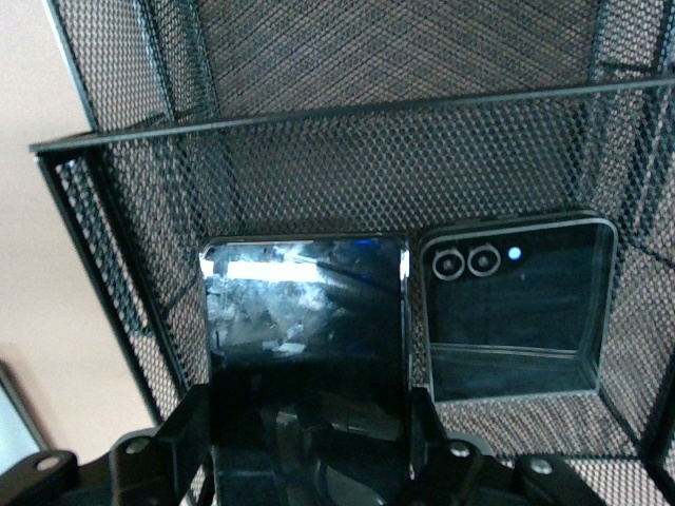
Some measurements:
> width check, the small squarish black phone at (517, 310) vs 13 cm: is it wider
no
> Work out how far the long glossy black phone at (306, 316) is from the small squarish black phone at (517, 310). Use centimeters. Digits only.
8.4
